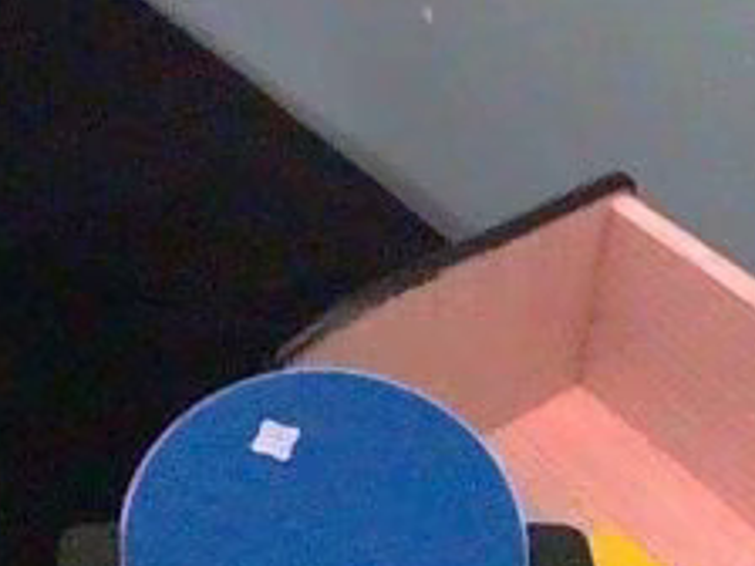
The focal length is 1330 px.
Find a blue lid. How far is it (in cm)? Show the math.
Position in the image: (318, 527)
Endpoints: (123, 552), (524, 552)
Apparent span = 524 - 123 = 401 px
Physical span ~ 4.6 cm
Distance = focal length * physical span / apparent span = 1330 * 4.6 / 401 = 15.3 cm
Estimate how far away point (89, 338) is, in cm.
44.9
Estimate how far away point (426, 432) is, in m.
0.162
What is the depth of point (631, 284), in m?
0.280
